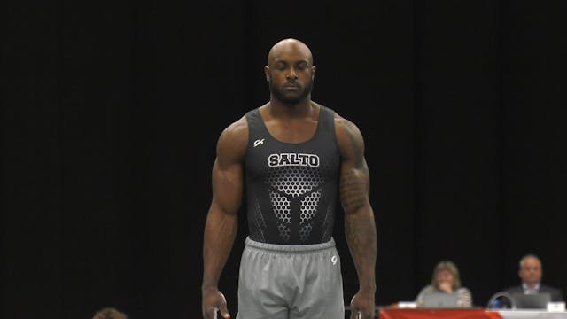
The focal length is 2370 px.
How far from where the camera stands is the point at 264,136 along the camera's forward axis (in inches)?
360

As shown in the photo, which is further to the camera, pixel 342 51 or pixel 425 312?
pixel 342 51

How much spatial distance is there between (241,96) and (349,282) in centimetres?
181

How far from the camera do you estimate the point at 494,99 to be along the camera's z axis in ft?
66.8

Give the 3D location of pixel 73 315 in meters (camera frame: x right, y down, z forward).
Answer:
(-1.65, 1.22, 18.64)

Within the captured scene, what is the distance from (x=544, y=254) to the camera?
68.1 ft

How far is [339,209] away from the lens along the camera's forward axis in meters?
19.7

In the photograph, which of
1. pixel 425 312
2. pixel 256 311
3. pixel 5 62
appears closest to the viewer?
pixel 256 311

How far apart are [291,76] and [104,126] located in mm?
9733

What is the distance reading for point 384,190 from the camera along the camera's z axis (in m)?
20.0

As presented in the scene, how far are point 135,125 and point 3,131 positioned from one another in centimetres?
107

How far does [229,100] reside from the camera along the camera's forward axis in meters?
19.1

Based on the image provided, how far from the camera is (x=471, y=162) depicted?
2042 cm

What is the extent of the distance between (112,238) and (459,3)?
12.2 ft

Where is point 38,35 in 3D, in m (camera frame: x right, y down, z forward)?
(-1.90, -0.96, 18.33)

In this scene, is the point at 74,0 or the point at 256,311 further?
the point at 74,0

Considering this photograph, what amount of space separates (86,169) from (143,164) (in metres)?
0.48

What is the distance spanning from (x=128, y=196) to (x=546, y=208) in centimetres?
404

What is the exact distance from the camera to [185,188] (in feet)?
62.8

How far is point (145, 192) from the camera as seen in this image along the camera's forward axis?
62.0 feet

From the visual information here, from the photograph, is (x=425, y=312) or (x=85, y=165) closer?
(x=425, y=312)

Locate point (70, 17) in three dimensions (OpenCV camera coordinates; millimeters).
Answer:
(-1665, -1111, 18500)

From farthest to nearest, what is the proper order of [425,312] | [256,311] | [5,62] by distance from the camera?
[5,62] → [425,312] → [256,311]
